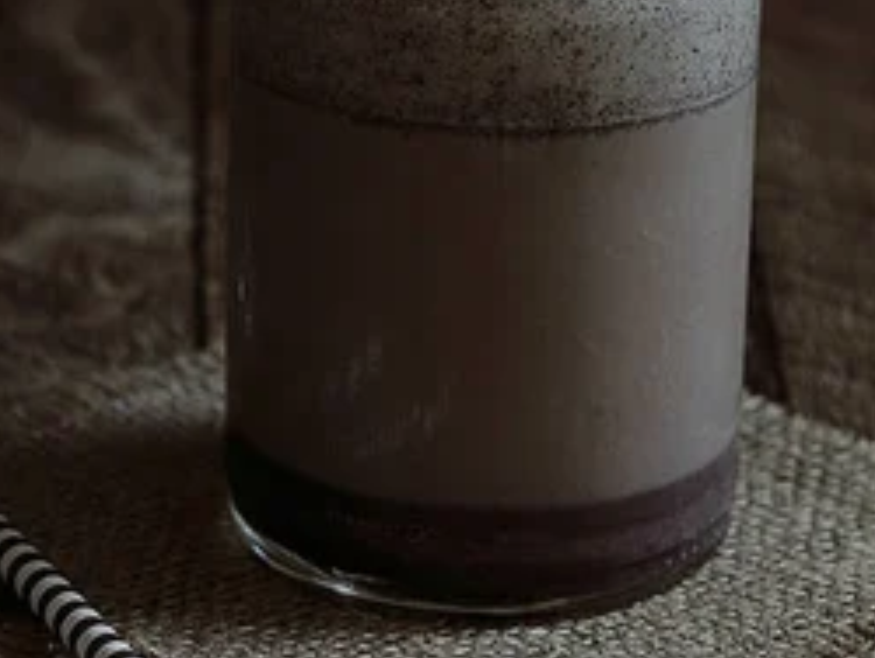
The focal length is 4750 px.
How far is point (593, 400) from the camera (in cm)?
70.4
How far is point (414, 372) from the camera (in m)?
0.699
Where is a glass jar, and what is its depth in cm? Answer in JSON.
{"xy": [495, 152], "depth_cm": 68.7}
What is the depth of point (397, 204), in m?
0.692
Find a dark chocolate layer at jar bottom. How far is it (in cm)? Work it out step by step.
Location: (481, 540)
Edge pixels: (239, 523), (715, 547)
Apparent size = √((715 - 239)² + (547 - 523)²) = 477 px
True size ≈ 7.1 cm
Distance = focal length · true size / apparent size = 4750 · 7.1 / 477 = 70.7 cm
